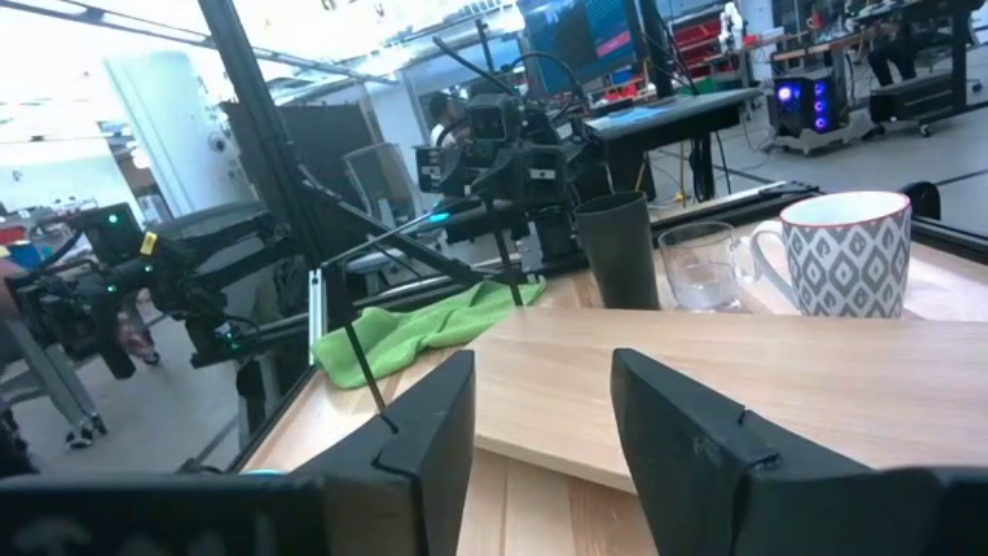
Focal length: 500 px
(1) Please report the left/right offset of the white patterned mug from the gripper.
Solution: 24.2 centimeters to the right
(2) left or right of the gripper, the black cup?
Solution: Right
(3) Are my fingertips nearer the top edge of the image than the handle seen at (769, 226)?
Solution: No
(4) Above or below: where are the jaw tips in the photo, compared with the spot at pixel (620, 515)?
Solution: Above
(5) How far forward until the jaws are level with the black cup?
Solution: 40.1 centimeters
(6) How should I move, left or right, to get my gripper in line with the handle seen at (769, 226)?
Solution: Right
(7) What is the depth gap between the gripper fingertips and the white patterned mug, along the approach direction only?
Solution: 25.8 centimeters
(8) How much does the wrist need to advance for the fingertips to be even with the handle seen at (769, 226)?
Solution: 32.8 centimeters
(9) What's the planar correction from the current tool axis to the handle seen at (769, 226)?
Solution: 22.7 centimeters to the right, then 5.2 centimeters down
